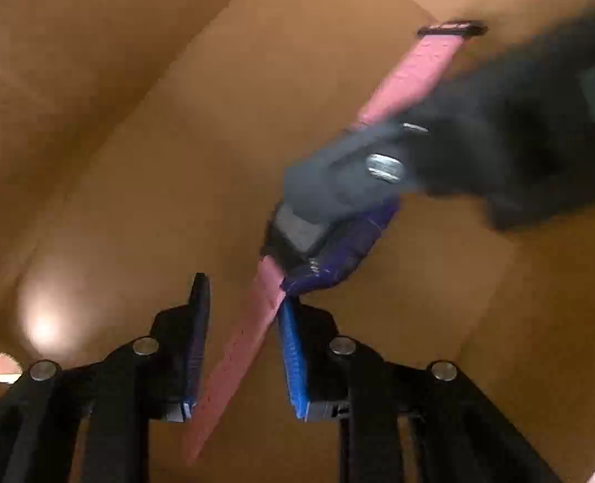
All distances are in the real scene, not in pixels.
* **Euclidean the spot at <148, 146>–the spot at <306, 115>:** 8cm
* **the spot at <406, 401> camera distance:** 7cm
* **depth at the spot at <306, 115>:** 16cm
